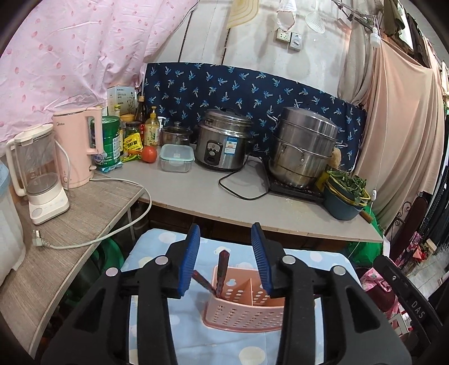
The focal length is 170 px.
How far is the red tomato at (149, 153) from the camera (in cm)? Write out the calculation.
Real size ≈ 7.8 cm
Opposite edges: (149, 145), (149, 163)
Size in pixels = 163 − 145 = 18 px
Distance = focal length × real size ÷ size in pixels = 170 × 7.8 ÷ 18 = 73.7 cm
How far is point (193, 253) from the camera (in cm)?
9.5
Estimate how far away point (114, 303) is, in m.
0.046
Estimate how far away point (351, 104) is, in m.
0.802
